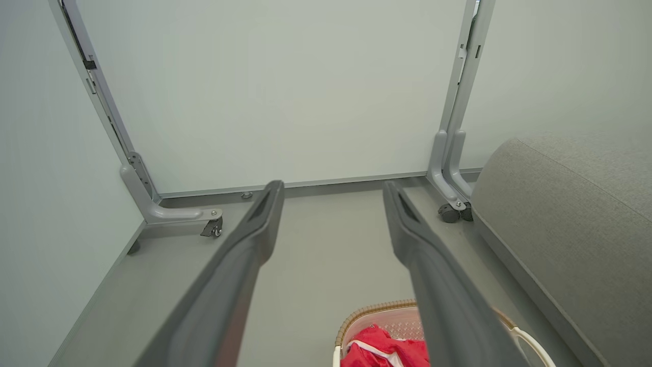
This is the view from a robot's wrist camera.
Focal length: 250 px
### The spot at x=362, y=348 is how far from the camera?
36.8 centimetres

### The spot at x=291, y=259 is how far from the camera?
69.1 centimetres

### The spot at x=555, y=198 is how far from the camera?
45.3 centimetres

